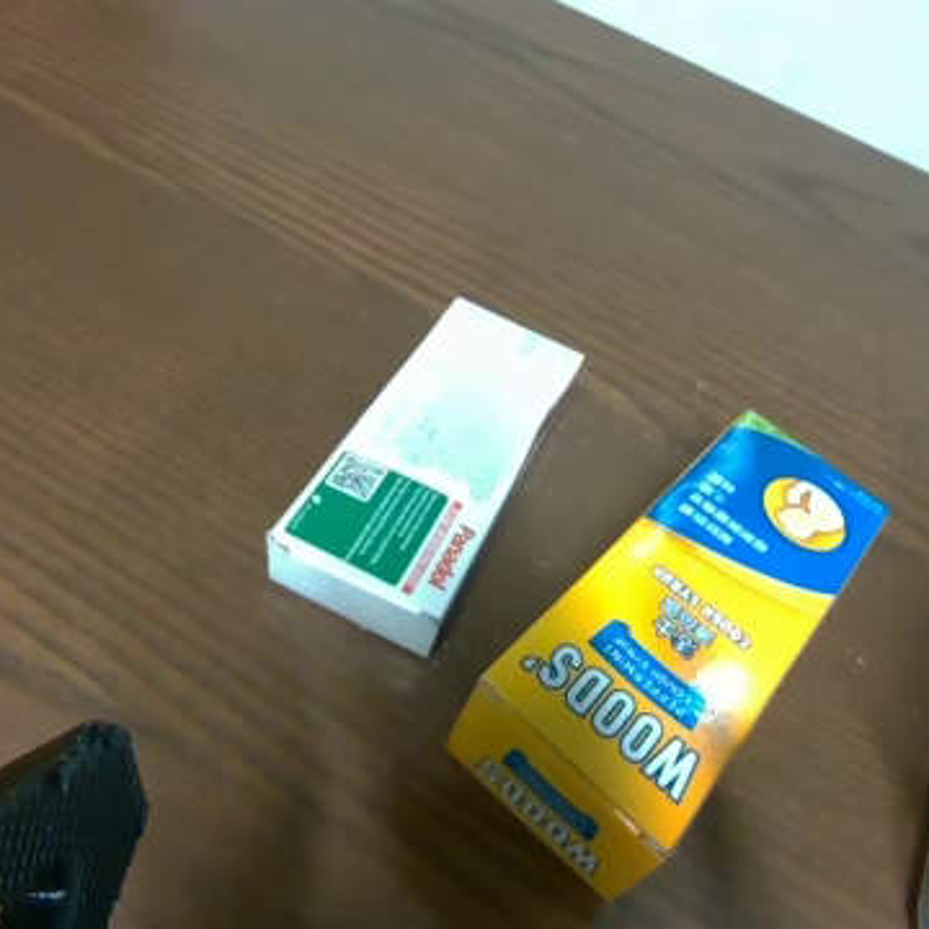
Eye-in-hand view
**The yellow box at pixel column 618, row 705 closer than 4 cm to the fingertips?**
No.

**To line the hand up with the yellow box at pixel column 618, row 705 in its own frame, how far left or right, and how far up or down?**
2.4 cm right, 6.5 cm down.

